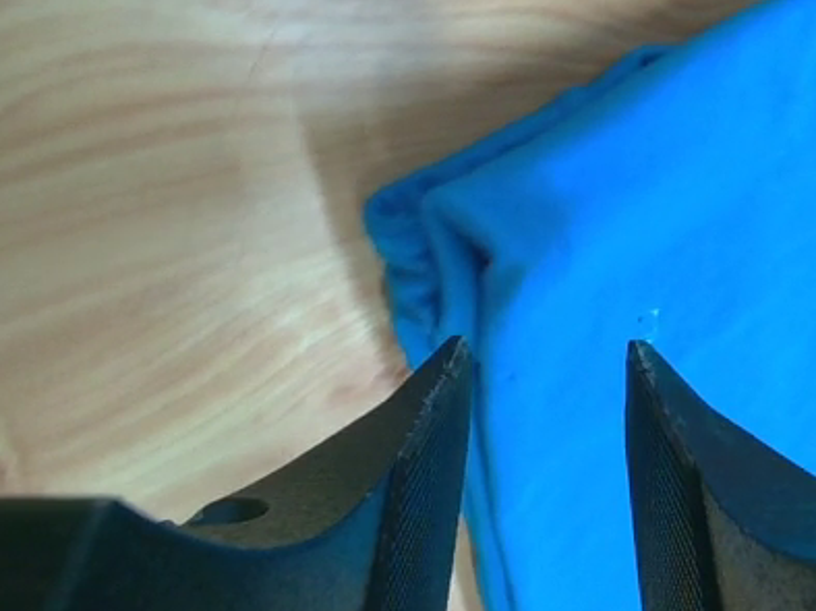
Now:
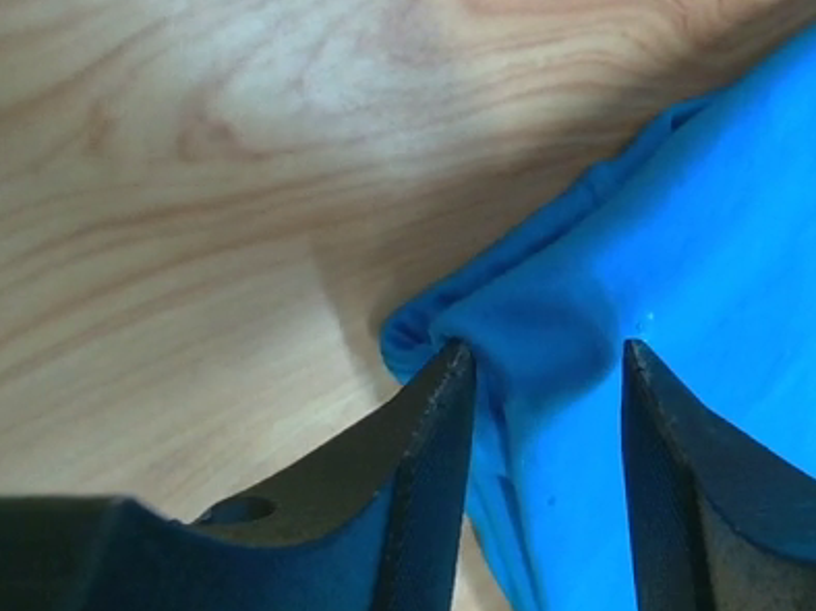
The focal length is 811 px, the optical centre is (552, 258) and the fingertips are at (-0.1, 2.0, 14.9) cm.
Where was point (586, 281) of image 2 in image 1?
[556, 187]
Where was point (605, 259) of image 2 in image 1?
[574, 171]
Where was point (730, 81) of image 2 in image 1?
[698, 31]
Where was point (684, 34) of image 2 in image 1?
out of view
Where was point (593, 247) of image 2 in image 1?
[563, 157]
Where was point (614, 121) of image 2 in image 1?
[588, 53]
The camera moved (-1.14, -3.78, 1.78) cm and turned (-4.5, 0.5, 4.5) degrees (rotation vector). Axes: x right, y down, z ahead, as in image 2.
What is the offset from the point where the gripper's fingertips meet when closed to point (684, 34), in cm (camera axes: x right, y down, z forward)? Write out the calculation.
Same point in image 1: out of view, so can't triangulate
Depth by eye ≈ 19.0 cm
Right of the camera = (x - centre x) × depth / focal length = (684 - 552) × 19.0 / 811 = 3.1 cm
Down from the camera = (y - centre y) × depth / focal length = (34 - 258) × 19.0 / 811 = -5.2 cm
Offset = (right, down, depth) - fingertips = (3.1, -5.2, 19.0) - (-0.1, 2.0, 14.9) = (3.2, -7.2, 4.1) cm
Would the fingertips close on that exact spot? no
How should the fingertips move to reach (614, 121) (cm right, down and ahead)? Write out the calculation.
Same point in image 1: (588, 53)
Lens distortion: small
With the camera's turn undone = (588, 53) rotated by (4.5, -0.5, -4.5) degrees = (563, -18)
Disparity in y = -18 - 121 = -139 px
Pixels from centre = -18 - 258 = -276 px
Depth = (focal length × move down - pixels from centre × move ahead) / disparity = (811 × (-3.78) - (-276) × 1.78) / (-139) = (-3065.58 - (-491.28)) / (-139) = -2574.3 / (-139) = 18.5 cm
Right of the camera = (x - centre x) × depth / focal length = (614 - 552) × 18.5 / 811 = 1.4 cm
Down from the camera = (y - centre y) × depth / focal length = (121 - 258) × 18.5 / 811 = -3.1 cm
Offset = (right, down, depth) - fingertips = (1.4, -3.1, 18.5) - (-0.1, 2.0, 14.9) = (1.5, -5.1, 3.6) cm
Would the fingertips close on that exact spot? no
